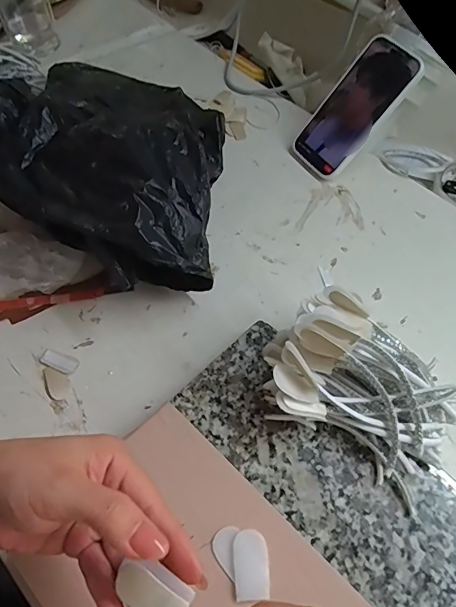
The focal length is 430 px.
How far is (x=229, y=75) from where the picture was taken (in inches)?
26.81

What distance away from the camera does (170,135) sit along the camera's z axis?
43.6cm

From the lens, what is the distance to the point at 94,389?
408 mm

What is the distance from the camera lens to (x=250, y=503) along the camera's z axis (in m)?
0.338

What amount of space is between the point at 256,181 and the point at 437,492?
15.75 inches

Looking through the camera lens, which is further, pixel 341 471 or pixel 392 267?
pixel 392 267

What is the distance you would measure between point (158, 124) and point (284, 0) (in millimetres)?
469

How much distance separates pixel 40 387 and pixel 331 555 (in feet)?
0.942

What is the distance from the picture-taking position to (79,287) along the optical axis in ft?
1.535

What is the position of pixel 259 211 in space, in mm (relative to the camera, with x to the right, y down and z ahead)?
(39, -113, 534)

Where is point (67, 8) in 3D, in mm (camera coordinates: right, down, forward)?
(-280, -516, 758)

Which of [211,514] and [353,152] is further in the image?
[353,152]

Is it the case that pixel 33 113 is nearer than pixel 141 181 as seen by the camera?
No

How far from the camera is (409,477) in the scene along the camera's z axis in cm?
35.5

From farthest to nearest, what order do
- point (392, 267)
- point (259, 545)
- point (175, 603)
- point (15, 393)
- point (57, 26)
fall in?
point (57, 26) → point (392, 267) → point (15, 393) → point (259, 545) → point (175, 603)

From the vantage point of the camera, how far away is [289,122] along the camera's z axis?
0.627 metres

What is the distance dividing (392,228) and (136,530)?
45.9 centimetres

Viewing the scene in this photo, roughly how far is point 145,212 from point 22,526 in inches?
10.08

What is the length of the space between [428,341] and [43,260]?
0.399m

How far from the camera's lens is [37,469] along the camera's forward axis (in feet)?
0.724

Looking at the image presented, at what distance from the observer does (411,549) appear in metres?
0.328

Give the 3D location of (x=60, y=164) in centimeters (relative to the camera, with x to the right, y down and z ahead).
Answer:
(-15.7, -13.1, 40.6)

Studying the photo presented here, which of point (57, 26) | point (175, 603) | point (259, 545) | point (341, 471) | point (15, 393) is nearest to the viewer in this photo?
point (175, 603)
